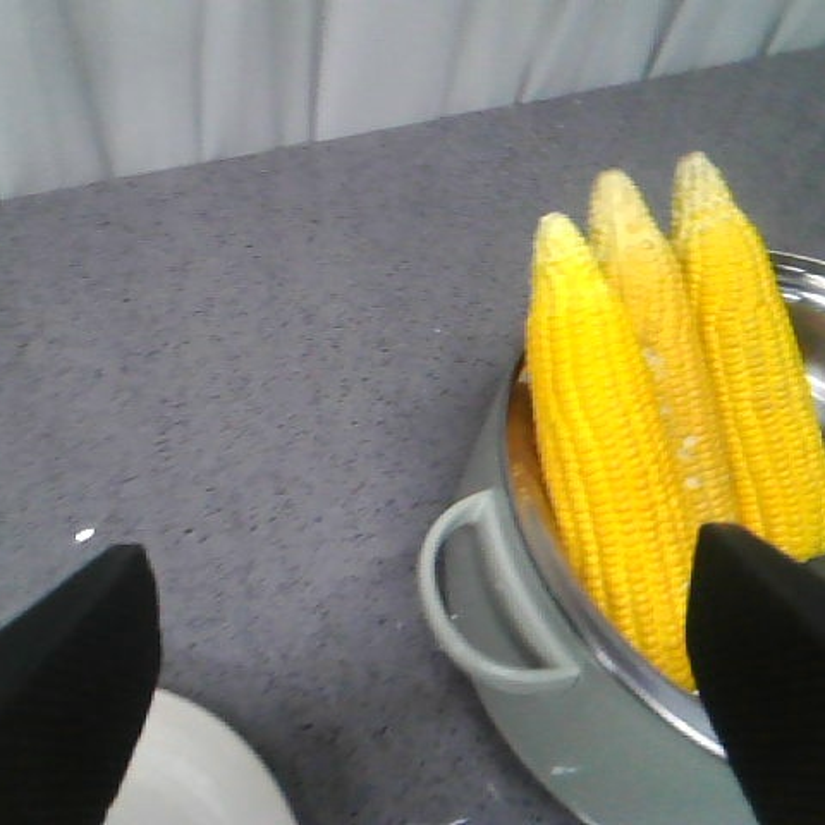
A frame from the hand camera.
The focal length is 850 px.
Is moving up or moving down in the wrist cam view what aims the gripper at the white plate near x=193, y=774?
It has to go down to point at the white plate near x=193, y=774.
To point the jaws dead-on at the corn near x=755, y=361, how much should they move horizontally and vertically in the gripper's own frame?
The in-plane displacement from the gripper axis to the corn near x=755, y=361 amounts to 14.1 centimeters right and 5.2 centimeters down.
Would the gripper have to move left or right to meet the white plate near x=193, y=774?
My answer: left.
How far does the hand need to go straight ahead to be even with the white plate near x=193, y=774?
Roughly 15.9 centimeters ahead of the tips.
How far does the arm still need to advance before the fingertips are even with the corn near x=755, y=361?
22.5 centimeters from the fingertips.
